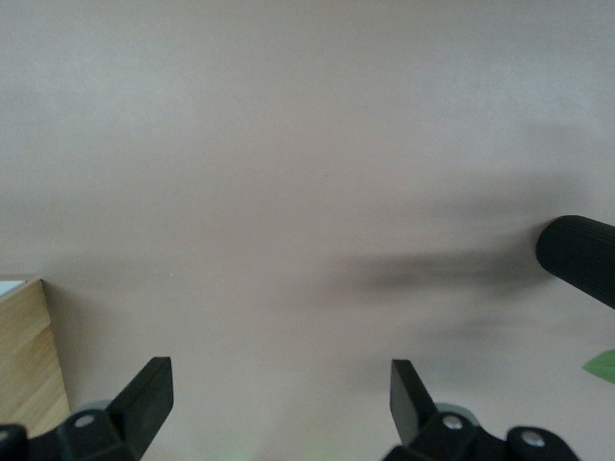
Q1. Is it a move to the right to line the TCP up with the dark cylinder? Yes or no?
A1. Yes

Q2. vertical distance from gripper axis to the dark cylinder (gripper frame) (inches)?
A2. 0.3 inches up

